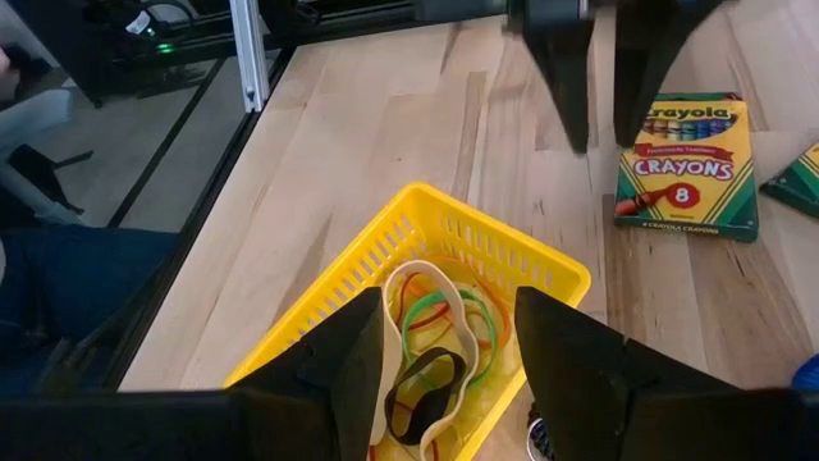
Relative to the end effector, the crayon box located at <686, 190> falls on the right.
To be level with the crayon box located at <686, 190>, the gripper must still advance 0.139 metres.
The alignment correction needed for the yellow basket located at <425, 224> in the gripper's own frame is 0.006 metres to the left and 0.028 metres down.
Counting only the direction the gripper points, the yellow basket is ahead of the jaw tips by 0.138 metres.
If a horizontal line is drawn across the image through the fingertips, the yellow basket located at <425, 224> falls above it.
